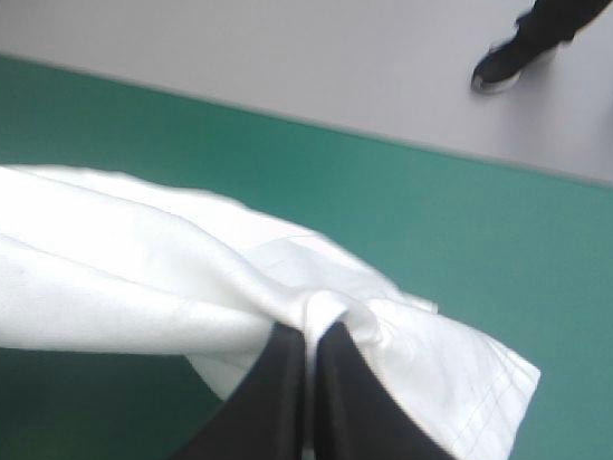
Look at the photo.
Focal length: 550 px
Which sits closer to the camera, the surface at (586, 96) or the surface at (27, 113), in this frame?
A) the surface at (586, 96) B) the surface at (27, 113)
B
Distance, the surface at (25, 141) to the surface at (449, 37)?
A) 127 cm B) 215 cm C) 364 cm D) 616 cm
A
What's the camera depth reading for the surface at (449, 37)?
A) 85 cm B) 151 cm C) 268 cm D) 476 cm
B
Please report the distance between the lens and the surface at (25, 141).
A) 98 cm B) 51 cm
B
